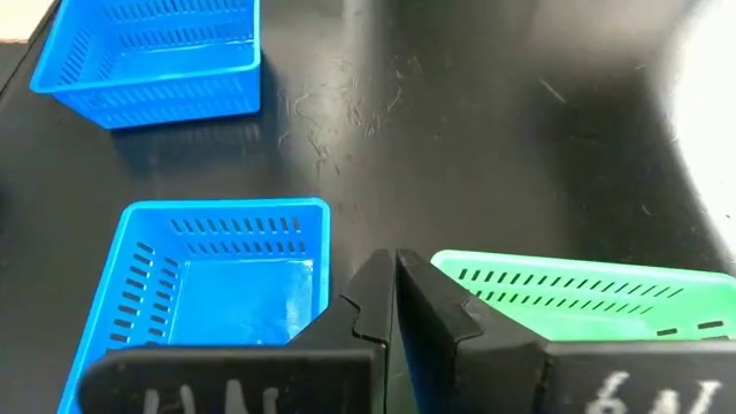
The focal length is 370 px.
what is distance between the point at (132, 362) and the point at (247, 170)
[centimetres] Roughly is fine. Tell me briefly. Roughly 26 cm in a straight line.
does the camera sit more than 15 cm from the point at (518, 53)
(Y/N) Y
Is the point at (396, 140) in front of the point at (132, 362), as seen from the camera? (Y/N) N
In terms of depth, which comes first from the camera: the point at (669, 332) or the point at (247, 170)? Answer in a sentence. The point at (669, 332) is closest.
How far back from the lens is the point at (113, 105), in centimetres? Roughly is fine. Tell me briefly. Estimated at 27 cm.
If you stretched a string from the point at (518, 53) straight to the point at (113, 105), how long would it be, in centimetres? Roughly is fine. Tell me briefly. About 34 cm.
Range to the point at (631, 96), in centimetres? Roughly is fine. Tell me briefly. Approximately 32 cm.
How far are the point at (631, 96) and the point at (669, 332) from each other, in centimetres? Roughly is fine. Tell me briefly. 21 cm
